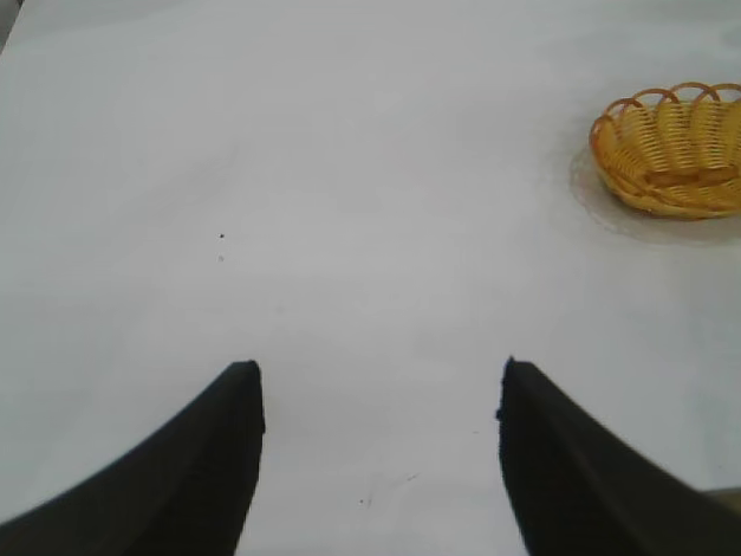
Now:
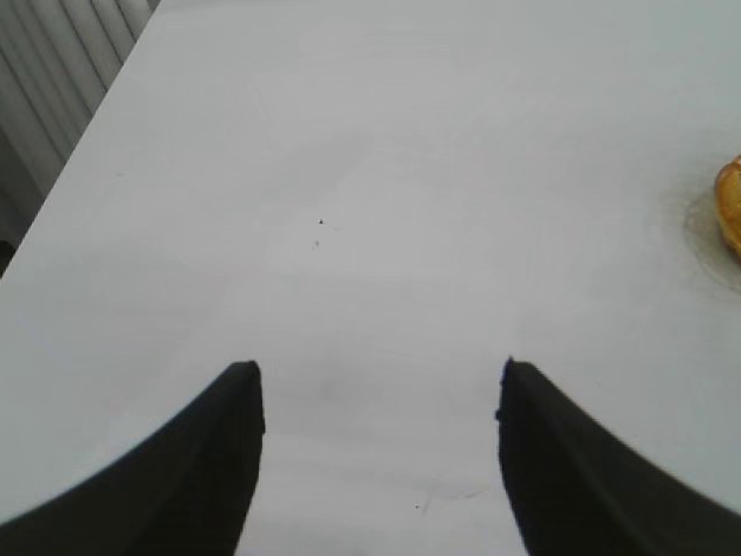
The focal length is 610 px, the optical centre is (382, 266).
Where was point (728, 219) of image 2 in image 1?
[607, 168]
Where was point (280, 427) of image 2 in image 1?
hidden
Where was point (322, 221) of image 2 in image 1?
[221, 236]
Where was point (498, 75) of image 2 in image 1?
[374, 62]
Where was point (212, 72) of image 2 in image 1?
[78, 100]
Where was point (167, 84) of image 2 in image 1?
[30, 119]
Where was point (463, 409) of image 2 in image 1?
[392, 397]
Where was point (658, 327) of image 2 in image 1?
[562, 281]
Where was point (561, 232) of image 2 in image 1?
[459, 206]
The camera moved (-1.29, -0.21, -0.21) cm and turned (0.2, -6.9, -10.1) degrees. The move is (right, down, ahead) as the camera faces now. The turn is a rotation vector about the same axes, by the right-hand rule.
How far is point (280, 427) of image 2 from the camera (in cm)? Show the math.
In image 1: hidden, so can't triangulate
Depth ≈ 35.8 cm
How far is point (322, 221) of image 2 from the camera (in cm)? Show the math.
In image 1: (221, 236)
Lens distortion: small
With the camera's turn undone = (221, 236) rotated by (-0.2, 6.9, 10.1) degrees = (304, 218)
Shift in x = 304 − 322 = -18 px
Pixels from centre = 304 − 382 = -78 px
Depth = (focal length × move right − pixels from centre × move ahead) ÷ shift = (610 × (-1.29) − (-78) × (-0.21)) ÷ (-18) = (-786.9 − 16.38) ÷ (-18) = -803.28 ÷ (-18) = 44.6 cm
